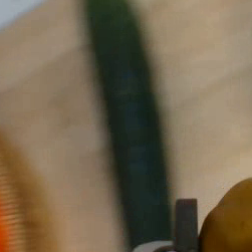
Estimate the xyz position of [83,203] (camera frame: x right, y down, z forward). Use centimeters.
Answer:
(-2.9, 5.3, 41.8)

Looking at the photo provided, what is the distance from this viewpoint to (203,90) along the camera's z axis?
0.399 meters

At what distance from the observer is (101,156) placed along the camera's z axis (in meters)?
0.415

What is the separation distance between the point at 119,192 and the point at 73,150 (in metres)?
0.059

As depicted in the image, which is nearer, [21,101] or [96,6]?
[96,6]

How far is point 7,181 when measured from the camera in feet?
1.143

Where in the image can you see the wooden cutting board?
(229, 83)

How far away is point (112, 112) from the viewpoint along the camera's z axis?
38.3cm

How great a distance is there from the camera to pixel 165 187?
0.384 meters

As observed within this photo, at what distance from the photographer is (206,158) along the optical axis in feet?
1.287

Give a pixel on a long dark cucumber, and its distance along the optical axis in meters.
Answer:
(129, 124), 0.379 meters

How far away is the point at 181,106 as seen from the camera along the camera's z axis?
40.3 centimetres

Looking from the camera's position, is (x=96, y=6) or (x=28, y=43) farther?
(x=28, y=43)

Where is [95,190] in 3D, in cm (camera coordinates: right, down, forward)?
(-2.1, 4.4, 41.5)

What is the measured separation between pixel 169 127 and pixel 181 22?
0.236ft

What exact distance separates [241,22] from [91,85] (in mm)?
111

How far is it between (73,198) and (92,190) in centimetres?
1.6

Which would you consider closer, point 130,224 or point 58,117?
point 130,224

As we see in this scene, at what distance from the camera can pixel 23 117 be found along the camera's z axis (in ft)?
1.469
